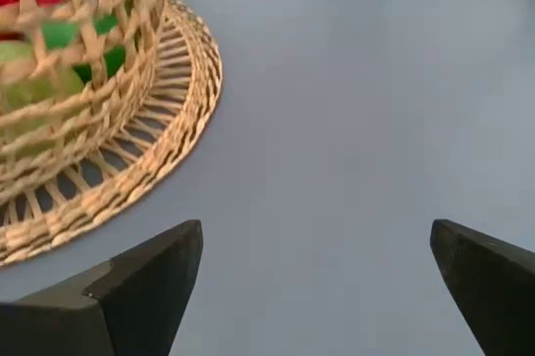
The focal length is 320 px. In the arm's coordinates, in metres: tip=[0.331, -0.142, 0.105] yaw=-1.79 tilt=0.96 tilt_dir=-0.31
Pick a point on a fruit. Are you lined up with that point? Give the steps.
Fruit: pixel (27, 92)
Spot straight below the gripper: (278, 313)
Offset right in the picture: about -0.133 m
Offset up in the picture: about 0.075 m
Picture right, in the arm's axes = (cos(yaw), sin(yaw)) = (cos(-1.79), sin(-1.79)) = (-0.217, -0.976)
Picture up, in the arm's axes = (-sin(yaw), cos(yaw)) = (0.976, -0.217)
Move = offset right * picture right + offset up * picture up = -0.133 * (-0.217, -0.976) + 0.075 * (0.976, -0.217) = (0.102, 0.114) m
New position = tip + move = (0.331, -0.142) + (0.102, 0.114) = (0.433, -0.028) m
Distance to move = sqrt(0.102^2 + 0.114^2) = 0.153 m
Lined up (within 0.02 m)? 0.153 >= 0.02, so no
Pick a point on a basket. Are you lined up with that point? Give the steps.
Basket: pixel (66, 187)
Spot straight below the gripper: (278, 313)
Offset right in the picture: about -0.159 m
Offset up in the picture: about 0.083 m
Picture right, in the arm's axes = (cos(yaw), sin(yaw)) = (cos(-1.79), sin(-1.79)) = (-0.217, -0.976)
Picture up, in the arm's axes = (-sin(yaw), cos(yaw)) = (0.976, -0.217)
Move = offset right * picture right + offset up * picture up = -0.159 * (-0.217, -0.976) + 0.083 * (0.976, -0.217) = (0.116, 0.137) m
New position = tip + move = (0.331, -0.142) + (0.116, 0.137) = (0.447, -0.005) m
Distance to move = sqrt(0.116^2 + 0.137^2) = 0.180 m
Lined up (within 0.02 m)? 0.180 >= 0.02, so no
